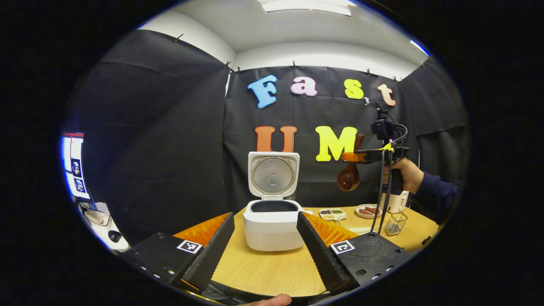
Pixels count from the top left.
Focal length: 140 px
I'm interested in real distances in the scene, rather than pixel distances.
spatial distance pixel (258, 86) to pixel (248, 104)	20.8cm.
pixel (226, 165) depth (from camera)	100.8cm.
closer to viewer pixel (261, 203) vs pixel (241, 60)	Pixel (261, 203).
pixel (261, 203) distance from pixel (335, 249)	52.7cm.
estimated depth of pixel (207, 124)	84.8cm.
